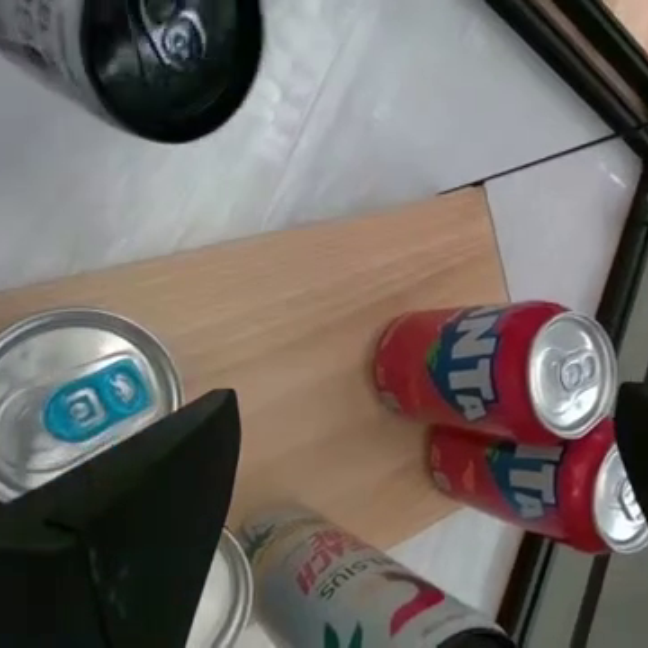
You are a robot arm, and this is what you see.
Query: Would the red can located at (x=499, y=369) go between two walls 9 centimeters apart? True or false?
Result: True.
Query: Say which is more distant from the camera: the silver-topped can located at (x=71, y=384) or the red can located at (x=499, y=369).
Result: The red can.
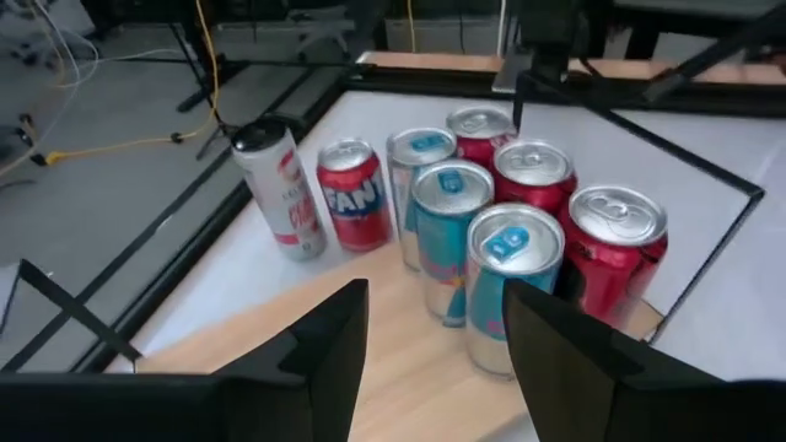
Query: Would the white can located at (x=263, y=141) go between two walls 2 centimeters apart? True or false?
Result: False.
Query: Say which is more distant from the camera: the silver lid located at (x=615, y=214) or the short red Fanta can located at (x=348, y=167).
Result: The short red Fanta can.
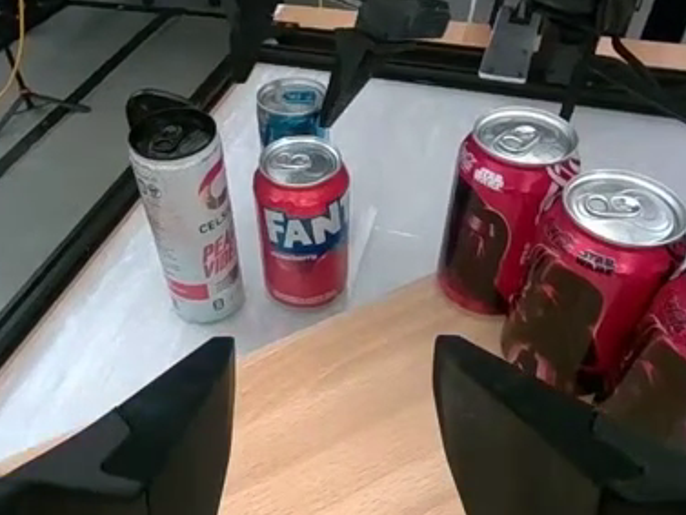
Query: Would the placed can located at (x=301, y=175) go between two walls 4 centimeters apart? True or false?
Result: False.
Query: Say which is more distant from the camera: the blue-topped can located at (x=290, y=99) or the red Coca-Cola can located at (x=519, y=148).
Result: The blue-topped can.
